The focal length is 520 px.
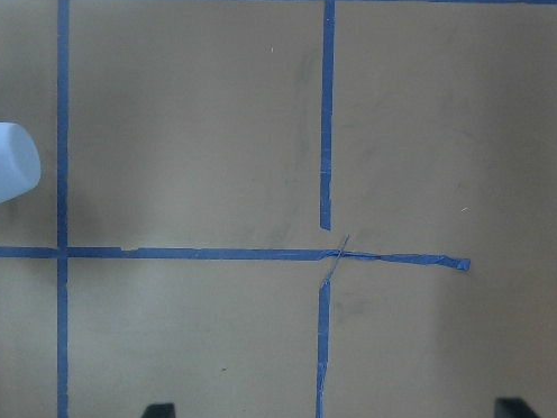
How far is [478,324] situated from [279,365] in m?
0.192

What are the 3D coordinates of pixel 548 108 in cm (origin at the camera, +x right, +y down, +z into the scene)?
(24.9, -9.3, 47.7)

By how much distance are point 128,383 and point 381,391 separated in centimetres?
23.9

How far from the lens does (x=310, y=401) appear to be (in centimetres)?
48.7

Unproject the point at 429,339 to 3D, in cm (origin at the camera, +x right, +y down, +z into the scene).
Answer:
(14.2, 12.3, 48.4)

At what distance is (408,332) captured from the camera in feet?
1.588

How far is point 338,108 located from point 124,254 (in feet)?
0.788

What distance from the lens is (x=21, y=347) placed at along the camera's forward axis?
19.35 inches

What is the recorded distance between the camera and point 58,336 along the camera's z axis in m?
0.491

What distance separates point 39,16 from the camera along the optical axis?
48.5 centimetres

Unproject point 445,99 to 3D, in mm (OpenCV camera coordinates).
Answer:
(153, -101, 479)

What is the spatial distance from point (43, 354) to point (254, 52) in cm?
34.4

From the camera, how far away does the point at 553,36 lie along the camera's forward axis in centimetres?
47.6

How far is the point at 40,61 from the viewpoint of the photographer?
1.595 ft

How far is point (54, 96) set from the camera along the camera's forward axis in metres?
0.486

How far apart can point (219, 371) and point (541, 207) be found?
0.338 meters

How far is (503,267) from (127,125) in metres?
0.373

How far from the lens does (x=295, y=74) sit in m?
0.482
